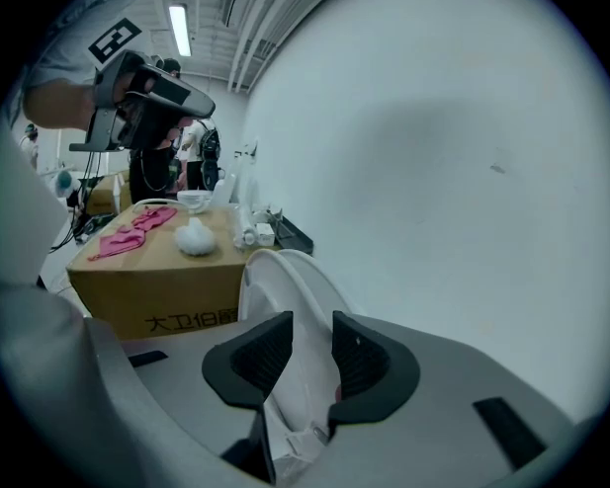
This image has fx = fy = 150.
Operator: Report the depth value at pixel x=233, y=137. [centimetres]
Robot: Approx. 232.3 centimetres
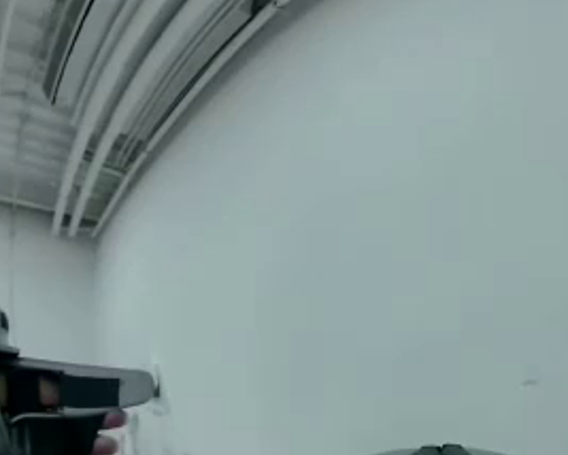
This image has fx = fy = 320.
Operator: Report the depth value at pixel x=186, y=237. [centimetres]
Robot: Approx. 156.0 centimetres
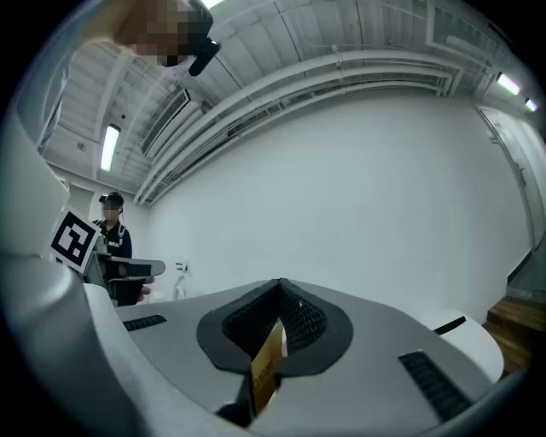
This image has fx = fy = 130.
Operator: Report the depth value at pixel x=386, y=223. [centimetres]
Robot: Approx. 69.7 centimetres
